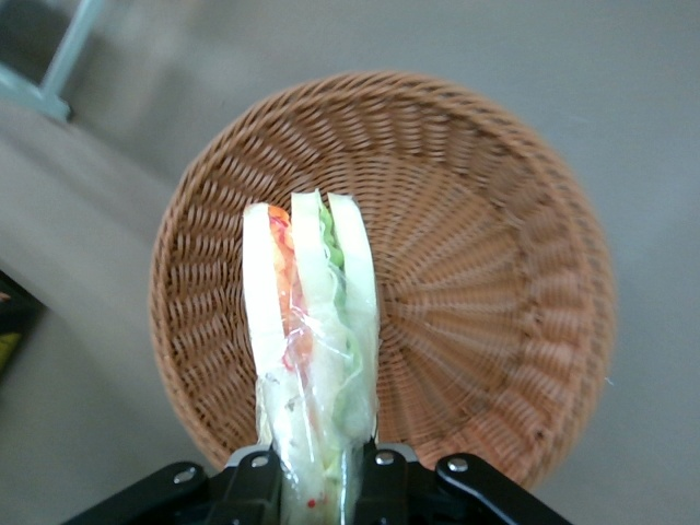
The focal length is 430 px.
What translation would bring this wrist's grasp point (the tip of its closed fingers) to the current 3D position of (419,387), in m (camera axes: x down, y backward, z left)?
(0.032, -0.139, -0.059)

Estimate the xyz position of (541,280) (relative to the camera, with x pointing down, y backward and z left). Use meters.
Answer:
(0.008, -0.276, -0.123)

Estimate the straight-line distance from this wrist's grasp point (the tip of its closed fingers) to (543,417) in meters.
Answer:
0.17

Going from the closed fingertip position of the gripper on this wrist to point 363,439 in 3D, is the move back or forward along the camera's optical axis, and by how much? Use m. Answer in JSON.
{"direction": "back", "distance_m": 0.036}

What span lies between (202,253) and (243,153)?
0.252ft

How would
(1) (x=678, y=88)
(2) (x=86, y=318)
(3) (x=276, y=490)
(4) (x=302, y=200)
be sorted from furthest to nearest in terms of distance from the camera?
(2) (x=86, y=318) > (1) (x=678, y=88) > (4) (x=302, y=200) > (3) (x=276, y=490)

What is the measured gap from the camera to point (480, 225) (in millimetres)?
291

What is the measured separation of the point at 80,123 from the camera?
1.141 ft

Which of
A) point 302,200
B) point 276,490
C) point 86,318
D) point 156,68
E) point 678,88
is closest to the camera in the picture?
point 276,490

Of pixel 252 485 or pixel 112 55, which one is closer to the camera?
pixel 252 485

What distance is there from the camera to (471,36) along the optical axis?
299 millimetres

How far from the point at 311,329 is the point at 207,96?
269 millimetres

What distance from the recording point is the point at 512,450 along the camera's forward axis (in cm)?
26.7

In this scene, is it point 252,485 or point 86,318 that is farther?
point 86,318

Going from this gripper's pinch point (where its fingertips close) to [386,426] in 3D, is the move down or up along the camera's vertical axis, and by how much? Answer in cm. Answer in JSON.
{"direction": "down", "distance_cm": 6.1}

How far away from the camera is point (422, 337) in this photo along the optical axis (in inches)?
11.86

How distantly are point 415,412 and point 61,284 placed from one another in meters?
0.31

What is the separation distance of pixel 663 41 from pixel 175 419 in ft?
1.49

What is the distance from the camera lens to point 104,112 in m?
0.34

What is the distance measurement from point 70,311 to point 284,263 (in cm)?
30.6

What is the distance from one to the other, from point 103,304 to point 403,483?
1.100 feet

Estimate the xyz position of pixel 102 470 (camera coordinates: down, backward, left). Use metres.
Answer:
(0.174, -0.362, 0.216)

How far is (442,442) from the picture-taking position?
298 millimetres

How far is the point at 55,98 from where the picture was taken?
336mm

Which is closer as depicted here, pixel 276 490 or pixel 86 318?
pixel 276 490

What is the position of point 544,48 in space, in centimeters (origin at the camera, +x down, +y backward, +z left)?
(-15.3, -29.3, -13.2)

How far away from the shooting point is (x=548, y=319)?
0.900ft
